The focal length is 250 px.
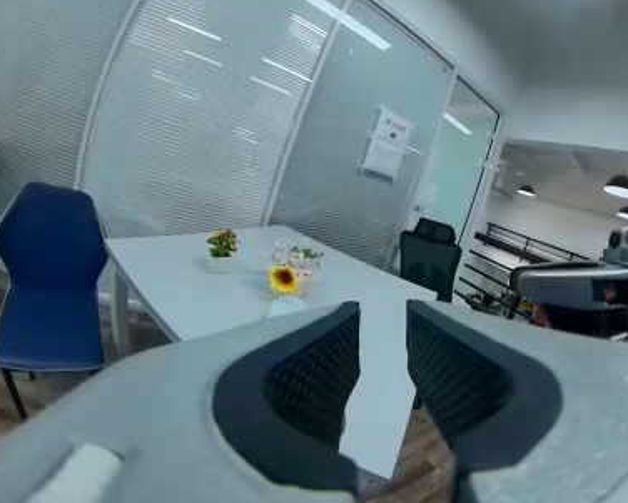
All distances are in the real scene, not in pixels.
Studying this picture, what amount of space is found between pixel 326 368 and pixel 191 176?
1.565 metres

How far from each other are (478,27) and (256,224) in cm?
277.0

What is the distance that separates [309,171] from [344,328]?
1.611 metres

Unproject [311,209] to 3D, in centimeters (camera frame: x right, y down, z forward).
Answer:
(-2.2, -28.2, 174.2)

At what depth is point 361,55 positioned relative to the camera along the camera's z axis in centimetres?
135.0

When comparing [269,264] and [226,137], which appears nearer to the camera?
[269,264]

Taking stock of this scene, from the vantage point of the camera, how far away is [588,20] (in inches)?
30.25

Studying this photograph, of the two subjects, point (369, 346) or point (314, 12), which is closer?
point (369, 346)

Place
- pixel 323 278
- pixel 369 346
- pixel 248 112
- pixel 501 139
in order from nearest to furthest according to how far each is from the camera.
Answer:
pixel 369 346, pixel 323 278, pixel 248 112, pixel 501 139

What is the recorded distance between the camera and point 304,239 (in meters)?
1.545

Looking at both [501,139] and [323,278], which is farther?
[501,139]

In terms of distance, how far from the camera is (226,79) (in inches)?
48.06

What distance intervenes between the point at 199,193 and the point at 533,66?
378.3 cm

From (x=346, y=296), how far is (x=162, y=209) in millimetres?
1160

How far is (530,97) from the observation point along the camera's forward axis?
1.819 m

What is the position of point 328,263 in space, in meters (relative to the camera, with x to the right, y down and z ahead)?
(0.070, 0.060, 1.309)

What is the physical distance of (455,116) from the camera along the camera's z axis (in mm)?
1864

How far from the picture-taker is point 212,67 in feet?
3.841

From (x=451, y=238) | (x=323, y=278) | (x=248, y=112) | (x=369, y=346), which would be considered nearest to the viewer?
(x=369, y=346)

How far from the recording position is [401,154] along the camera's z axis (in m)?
1.790

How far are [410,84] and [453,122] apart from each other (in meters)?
0.691

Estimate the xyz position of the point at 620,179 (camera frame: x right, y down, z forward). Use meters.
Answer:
(4.319, -0.701, 1.811)

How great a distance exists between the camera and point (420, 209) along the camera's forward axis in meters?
2.148
